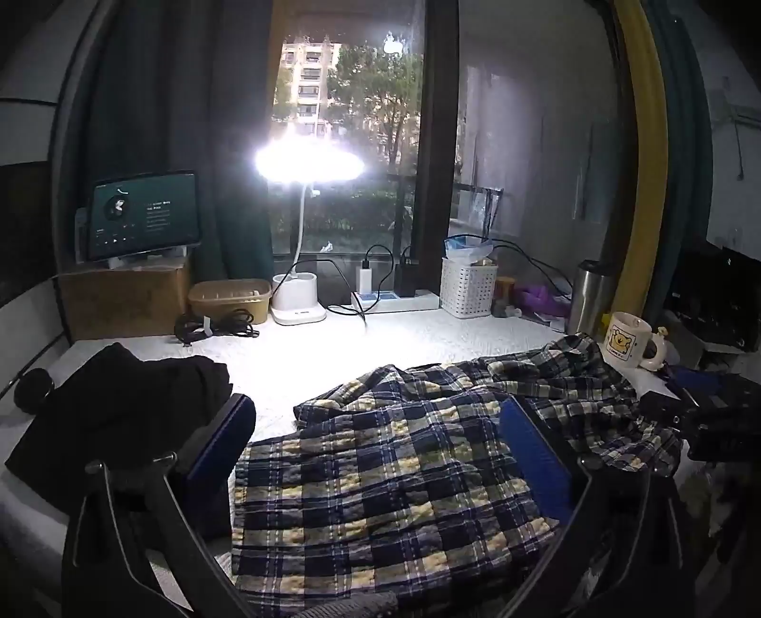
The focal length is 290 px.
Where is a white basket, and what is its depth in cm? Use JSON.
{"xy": [466, 286], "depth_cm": 58.4}
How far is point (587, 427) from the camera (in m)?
0.27
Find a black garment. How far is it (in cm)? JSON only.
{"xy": [170, 400], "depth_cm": 26.5}
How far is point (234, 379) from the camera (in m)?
0.36
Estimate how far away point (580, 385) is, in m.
0.32
